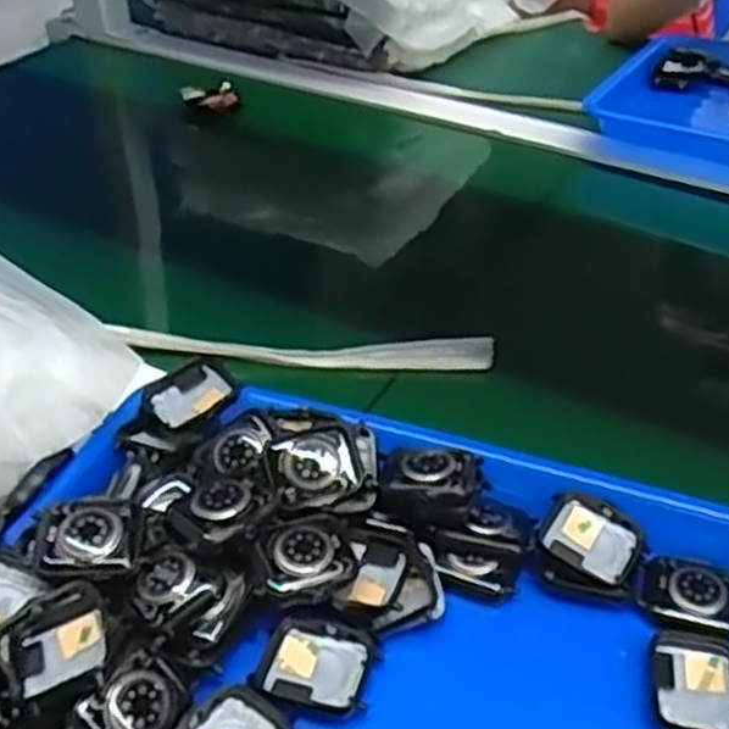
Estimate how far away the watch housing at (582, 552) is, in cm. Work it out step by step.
Edges: (534, 546), (643, 546)
Actual size: about 5.0 cm
Size in pixels = 643 - 534 = 109 px
Focal length: about 910 px
Depth = focal length * actual size / size in pixels = 910 * 5.0 / 109 = 41.7 cm
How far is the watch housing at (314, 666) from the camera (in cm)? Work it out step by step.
Edges: (265, 649), (365, 683)
Actual size: about 4.3 cm
Size in pixels = sqrt((365 - 265)^2 + (683 - 649)^2) = 106 px
Depth = focal length * actual size / size in pixels = 910 * 4.3 / 106 = 36.9 cm
